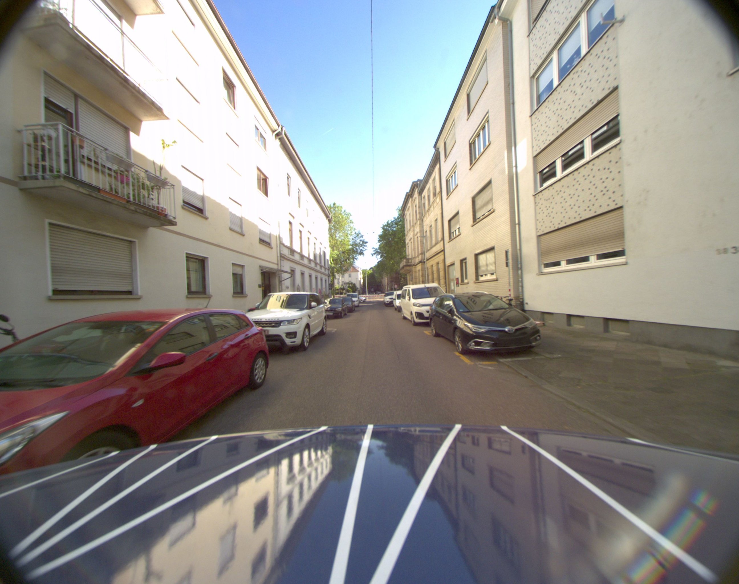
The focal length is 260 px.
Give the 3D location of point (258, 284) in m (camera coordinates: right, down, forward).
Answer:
(-6.00, -0.54, 13.88)

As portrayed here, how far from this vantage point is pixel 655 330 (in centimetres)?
544

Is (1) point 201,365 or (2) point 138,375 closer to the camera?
(2) point 138,375

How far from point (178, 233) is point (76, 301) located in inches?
138

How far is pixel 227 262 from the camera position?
10996 millimetres

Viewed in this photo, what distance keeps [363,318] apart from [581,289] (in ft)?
41.1

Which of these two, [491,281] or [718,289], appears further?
[491,281]

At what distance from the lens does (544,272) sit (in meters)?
9.08

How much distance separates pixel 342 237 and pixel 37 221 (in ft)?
143

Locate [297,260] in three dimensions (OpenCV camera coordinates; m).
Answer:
(-5.95, -2.76, 20.95)

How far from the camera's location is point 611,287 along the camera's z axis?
6370mm

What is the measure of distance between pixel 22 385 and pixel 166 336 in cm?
102

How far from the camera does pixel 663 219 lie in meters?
5.16

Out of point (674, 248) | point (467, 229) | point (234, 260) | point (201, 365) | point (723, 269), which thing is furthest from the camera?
point (467, 229)

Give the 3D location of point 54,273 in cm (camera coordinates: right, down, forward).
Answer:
(-624, -43, 512)

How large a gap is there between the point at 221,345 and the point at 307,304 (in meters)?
4.74

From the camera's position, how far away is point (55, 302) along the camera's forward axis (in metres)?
5.11

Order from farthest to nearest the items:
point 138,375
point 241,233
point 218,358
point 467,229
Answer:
point 467,229
point 241,233
point 218,358
point 138,375

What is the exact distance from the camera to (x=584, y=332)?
7492 mm

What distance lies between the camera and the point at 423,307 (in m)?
11.6

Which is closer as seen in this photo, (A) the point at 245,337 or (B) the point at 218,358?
(B) the point at 218,358

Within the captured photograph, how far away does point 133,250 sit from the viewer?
6713 mm

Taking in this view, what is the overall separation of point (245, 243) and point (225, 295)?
3132mm
